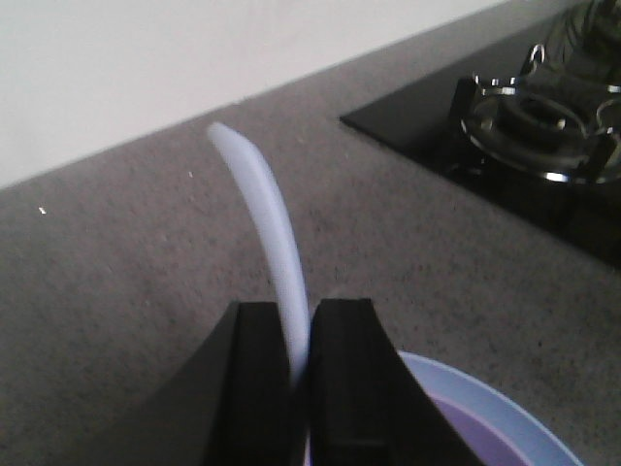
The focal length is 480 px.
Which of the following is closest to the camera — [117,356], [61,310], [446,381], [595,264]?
[446,381]

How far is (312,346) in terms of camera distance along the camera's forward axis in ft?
0.31

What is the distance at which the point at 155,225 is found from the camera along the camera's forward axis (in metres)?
0.42

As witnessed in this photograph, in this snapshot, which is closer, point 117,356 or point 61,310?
point 117,356

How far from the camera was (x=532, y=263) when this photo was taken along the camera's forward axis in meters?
0.41

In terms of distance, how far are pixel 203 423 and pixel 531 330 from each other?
1.125ft

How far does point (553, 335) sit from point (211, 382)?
342 mm

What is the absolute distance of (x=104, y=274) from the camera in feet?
1.22

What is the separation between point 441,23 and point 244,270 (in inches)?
25.31

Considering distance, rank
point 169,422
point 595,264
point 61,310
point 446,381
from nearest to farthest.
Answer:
1. point 169,422
2. point 446,381
3. point 61,310
4. point 595,264

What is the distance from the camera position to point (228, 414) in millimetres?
75

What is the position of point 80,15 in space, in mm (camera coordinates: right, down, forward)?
(-179, -163, 397)

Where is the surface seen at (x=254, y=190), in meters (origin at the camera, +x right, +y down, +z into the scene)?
(-0.009, -0.005, 0.101)

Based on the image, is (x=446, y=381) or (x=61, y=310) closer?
(x=446, y=381)

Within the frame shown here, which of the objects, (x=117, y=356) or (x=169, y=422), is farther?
(x=117, y=356)

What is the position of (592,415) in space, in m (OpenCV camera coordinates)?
(0.186, 0.128, 0.303)

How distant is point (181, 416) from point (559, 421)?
308mm

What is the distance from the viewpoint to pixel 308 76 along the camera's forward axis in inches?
26.63

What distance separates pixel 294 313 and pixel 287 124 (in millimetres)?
486

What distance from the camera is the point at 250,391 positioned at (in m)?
0.08

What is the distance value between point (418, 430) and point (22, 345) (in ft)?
1.06

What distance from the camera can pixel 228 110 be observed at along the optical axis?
0.57 meters

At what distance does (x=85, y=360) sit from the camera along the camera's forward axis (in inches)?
12.31
